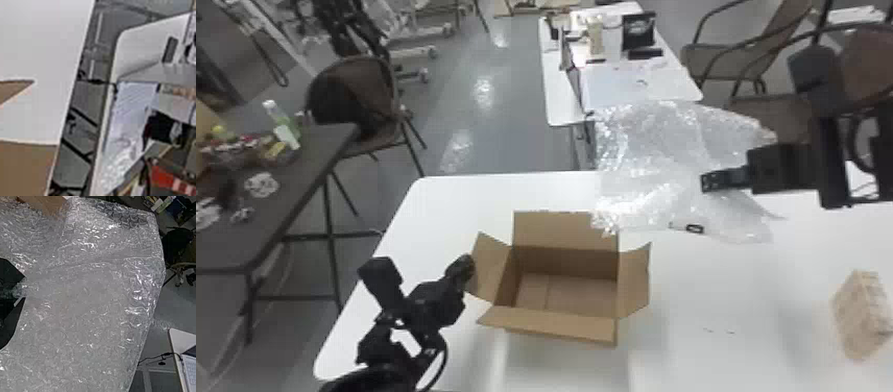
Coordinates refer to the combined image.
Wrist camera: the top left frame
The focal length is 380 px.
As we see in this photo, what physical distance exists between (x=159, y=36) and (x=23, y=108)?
2.853ft

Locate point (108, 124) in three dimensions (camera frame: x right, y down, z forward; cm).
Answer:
(3.3, 7.7, 111.7)

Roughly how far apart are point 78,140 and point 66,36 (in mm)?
2319

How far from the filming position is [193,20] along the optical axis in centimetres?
160.0

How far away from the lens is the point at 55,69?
0.551m

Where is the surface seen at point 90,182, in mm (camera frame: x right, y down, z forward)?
(-19, 259, 1176)

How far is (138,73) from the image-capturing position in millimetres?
1177

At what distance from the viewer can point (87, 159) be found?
1952mm

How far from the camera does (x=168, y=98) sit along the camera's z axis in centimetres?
146.9

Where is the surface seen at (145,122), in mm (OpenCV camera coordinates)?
(188, 96, 1485)

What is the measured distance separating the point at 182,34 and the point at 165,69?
360 millimetres

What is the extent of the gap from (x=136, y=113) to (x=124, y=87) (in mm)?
213

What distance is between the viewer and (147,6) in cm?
317.6

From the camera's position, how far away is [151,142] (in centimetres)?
163.7

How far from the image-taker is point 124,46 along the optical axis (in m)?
1.060

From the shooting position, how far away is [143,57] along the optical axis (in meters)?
1.221

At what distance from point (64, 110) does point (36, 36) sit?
0.155 meters
